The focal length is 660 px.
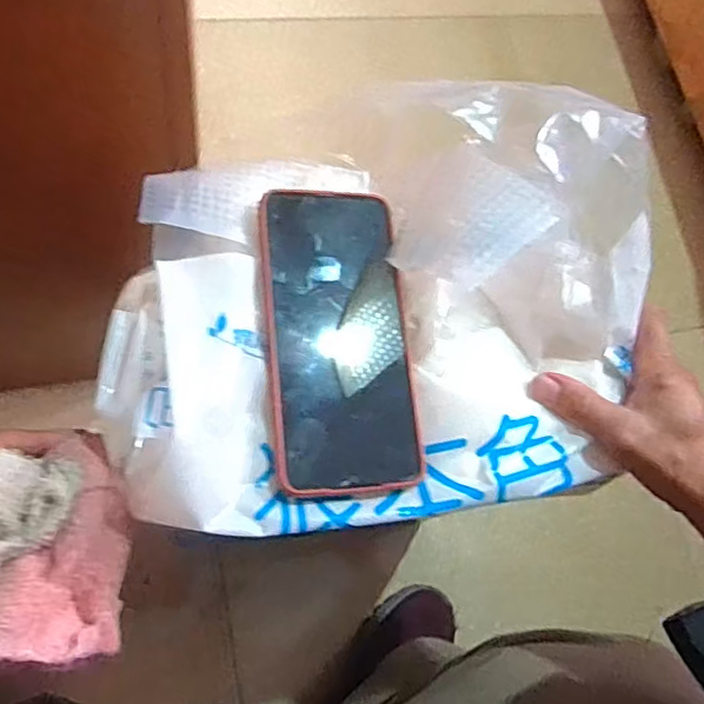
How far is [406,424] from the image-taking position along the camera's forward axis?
0.347 m

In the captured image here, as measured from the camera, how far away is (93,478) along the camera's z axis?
0.325 metres

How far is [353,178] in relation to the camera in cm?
39.6

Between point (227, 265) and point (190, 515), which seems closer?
point (190, 515)

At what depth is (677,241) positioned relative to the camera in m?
1.046

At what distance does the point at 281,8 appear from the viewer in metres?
1.028

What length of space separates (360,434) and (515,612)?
0.572 meters

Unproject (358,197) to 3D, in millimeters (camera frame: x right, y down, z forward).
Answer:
(4, -90, 381)

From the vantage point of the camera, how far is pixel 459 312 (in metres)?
0.376

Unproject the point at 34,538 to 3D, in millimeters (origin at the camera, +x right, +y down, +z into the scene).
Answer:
(-146, 86, 303)

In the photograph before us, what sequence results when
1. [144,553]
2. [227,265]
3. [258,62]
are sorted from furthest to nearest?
[258,62]
[144,553]
[227,265]

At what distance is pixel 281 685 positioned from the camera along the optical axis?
735 mm

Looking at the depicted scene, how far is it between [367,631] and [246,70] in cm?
80.7

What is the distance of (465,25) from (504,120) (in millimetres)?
901

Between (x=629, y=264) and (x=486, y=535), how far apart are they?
1.822ft

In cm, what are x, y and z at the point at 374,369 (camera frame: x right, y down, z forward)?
(1.2, 0.9, 35.4)

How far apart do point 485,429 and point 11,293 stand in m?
0.606

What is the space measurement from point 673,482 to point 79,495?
0.303 meters

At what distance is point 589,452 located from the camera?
0.372m

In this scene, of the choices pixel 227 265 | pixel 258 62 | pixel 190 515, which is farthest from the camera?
pixel 258 62

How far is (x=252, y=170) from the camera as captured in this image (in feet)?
1.240

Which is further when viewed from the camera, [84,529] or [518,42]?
[518,42]

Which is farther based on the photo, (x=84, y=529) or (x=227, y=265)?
(x=227, y=265)
